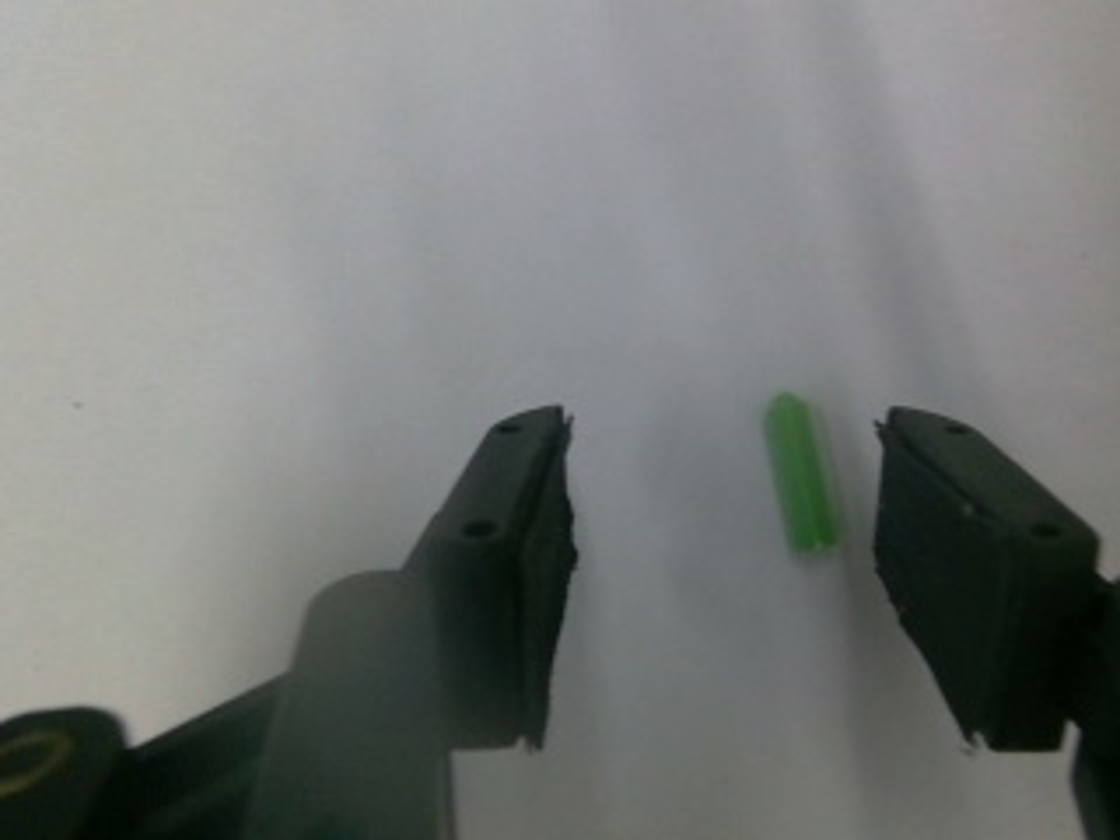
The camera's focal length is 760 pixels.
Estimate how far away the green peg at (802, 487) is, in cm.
12.0
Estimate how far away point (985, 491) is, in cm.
7.4
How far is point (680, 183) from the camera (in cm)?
12.8
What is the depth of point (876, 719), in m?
0.12
